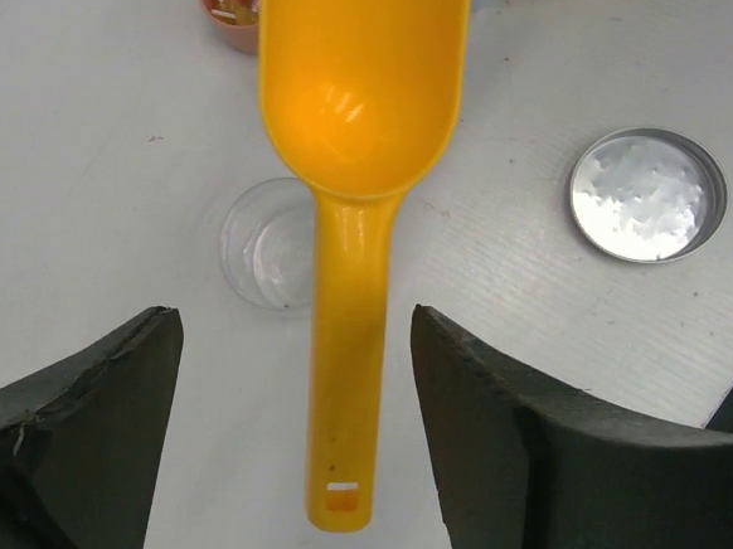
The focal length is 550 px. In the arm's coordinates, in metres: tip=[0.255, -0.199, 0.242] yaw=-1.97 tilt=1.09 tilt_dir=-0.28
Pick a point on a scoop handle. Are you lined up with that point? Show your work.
Scoop handle: pixel (353, 228)
Spot straight below the gripper: (369, 345)
Gap right in the image ≈ 0.015 m (as if seen from straight overhead; perspective puts the point's pixel left of the landing spot)
Gap up in the image ≈ 0.026 m
Image right, in the arm's axes = (cos(yaw), sin(yaw)) = (cos(-1.97), sin(-1.97)) = (-0.389, -0.921)
Image up, in the arm's axes = (-sin(yaw), cos(yaw)) = (0.921, -0.389)
Move = gap right × image right + gap up × image up = 0.015 × (-0.389, -0.921) + 0.026 × (0.921, -0.389) = (0.018, -0.024) m
Target = tip + move = (0.255, -0.199) + (0.018, -0.024) = (0.273, -0.223) m
Length of the move = √(0.018² + (-0.024)²) = 0.030 m
Lined up (within 0.02 m)? 0.030 ≥ 0.02, so no
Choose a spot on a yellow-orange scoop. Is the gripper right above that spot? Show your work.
Yellow-orange scoop: pixel (364, 16)
Spot straight below the gripper: (369, 345)
Gap right in the image ≈ 0.021 m
Gap up in the image ≈ 0.081 m
Image right, in the arm's axes = (cos(yaw), sin(yaw)) = (cos(-1.97), sin(-1.97)) = (-0.389, -0.921)
Image up, in the arm's axes = (-sin(yaw), cos(yaw)) = (0.921, -0.389)
Move = gap right × image right + gap up × image up = 0.021 × (-0.389, -0.921) + 0.081 × (0.921, -0.389) = (0.066, -0.051) m
Target = tip + move = (0.255, -0.199) + (0.066, -0.051) = (0.321, -0.250) m
Length of the move = √(0.066² + (-0.051)²) = 0.083 m
Lined up (within 0.02 m)? 0.083 ≥ 0.02, so no
